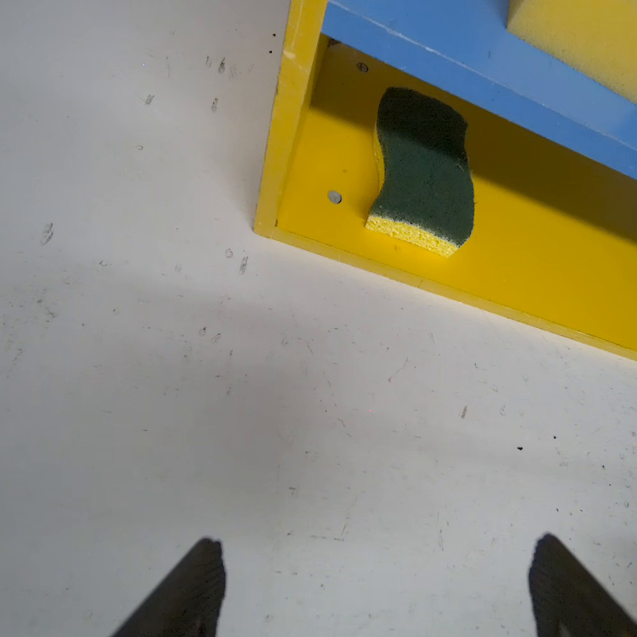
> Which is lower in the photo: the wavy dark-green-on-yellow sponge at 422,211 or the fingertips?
The fingertips are lower in the photo.
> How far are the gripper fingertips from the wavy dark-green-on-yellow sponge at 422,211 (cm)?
Distance is 21.1 centimeters.
